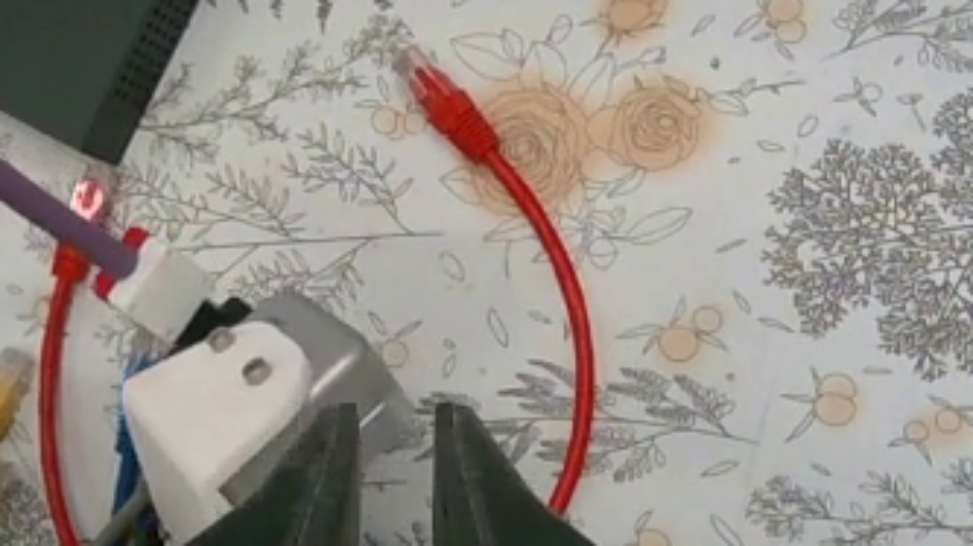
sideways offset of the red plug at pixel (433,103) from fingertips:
1 cm to the right
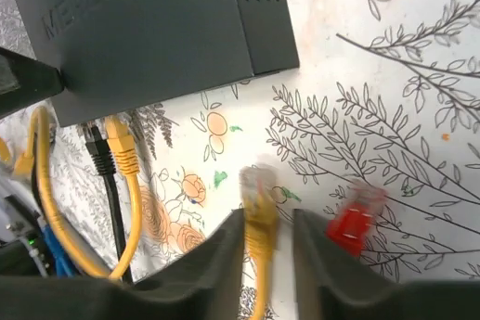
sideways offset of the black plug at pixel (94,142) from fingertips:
10 cm to the left
